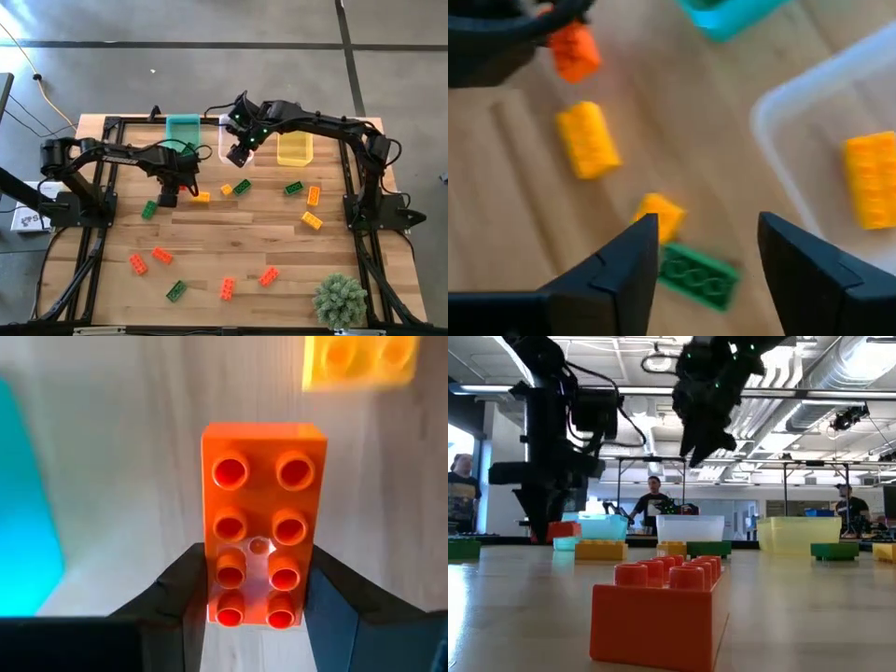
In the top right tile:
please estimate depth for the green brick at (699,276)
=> roughly 24.5 centimetres
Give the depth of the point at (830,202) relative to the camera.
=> roughly 24.0 centimetres
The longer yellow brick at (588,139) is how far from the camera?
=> roughly 28.0 centimetres
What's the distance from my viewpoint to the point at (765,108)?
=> roughly 25.8 centimetres
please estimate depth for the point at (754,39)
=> roughly 26.5 centimetres
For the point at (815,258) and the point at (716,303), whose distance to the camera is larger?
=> the point at (716,303)
